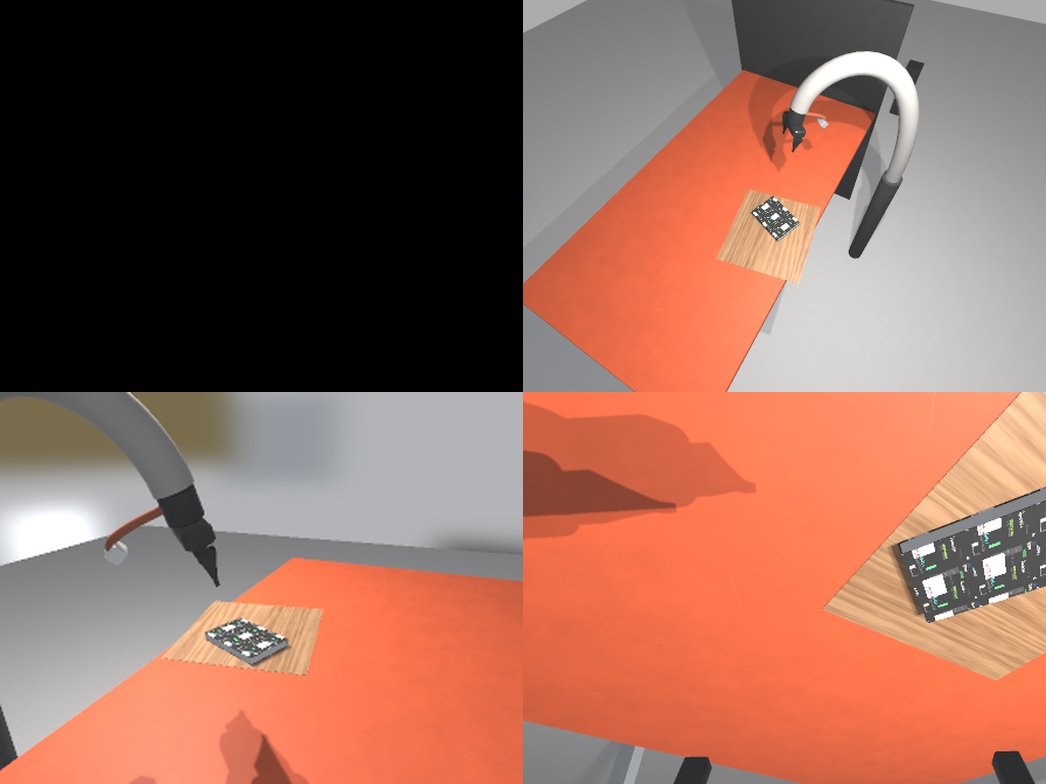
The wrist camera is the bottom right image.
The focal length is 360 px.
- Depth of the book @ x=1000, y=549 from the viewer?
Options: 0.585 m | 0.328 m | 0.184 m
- 0.328 m
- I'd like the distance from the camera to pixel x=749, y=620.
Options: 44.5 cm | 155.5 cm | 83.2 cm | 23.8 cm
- 44.5 cm
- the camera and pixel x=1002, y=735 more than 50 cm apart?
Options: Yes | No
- Yes
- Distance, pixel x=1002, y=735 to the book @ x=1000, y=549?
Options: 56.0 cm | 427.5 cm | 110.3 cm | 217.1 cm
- 56.0 cm
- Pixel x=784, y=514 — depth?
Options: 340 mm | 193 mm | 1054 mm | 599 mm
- 340 mm
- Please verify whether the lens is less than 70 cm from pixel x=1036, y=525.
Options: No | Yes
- Yes
